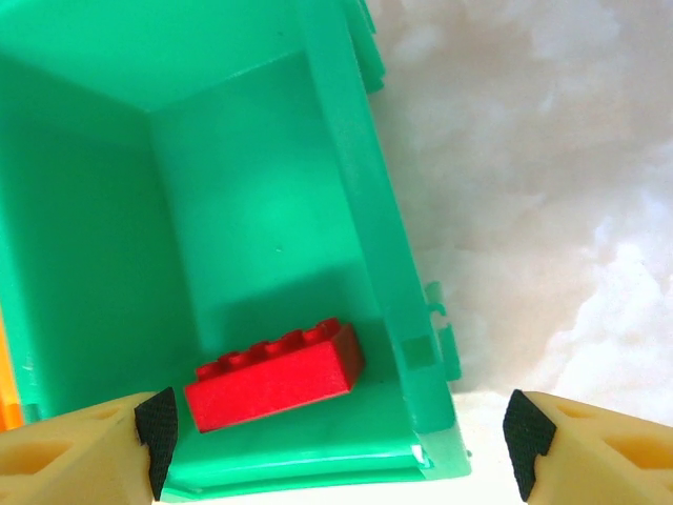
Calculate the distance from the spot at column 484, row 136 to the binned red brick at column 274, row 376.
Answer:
Approx. 11.8 centimetres
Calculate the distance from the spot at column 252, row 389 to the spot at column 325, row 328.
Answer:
Approx. 3.4 centimetres
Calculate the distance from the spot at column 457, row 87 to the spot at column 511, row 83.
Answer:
Approx. 1.9 centimetres
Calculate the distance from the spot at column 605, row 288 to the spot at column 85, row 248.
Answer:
Approx. 18.5 centimetres
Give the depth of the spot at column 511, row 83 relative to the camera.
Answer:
Approx. 15.3 centimetres
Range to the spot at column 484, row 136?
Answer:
Approx. 15.7 centimetres
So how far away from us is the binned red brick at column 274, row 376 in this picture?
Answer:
Approx. 14.8 centimetres
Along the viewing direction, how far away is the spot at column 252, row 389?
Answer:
Approx. 15.1 centimetres
